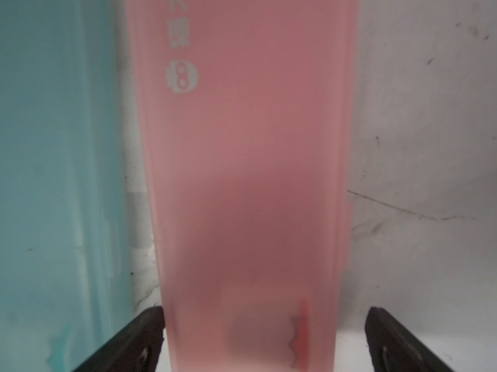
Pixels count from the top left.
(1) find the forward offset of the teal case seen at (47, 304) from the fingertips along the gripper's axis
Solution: 1.5 cm
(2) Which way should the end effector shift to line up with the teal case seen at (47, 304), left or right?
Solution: left
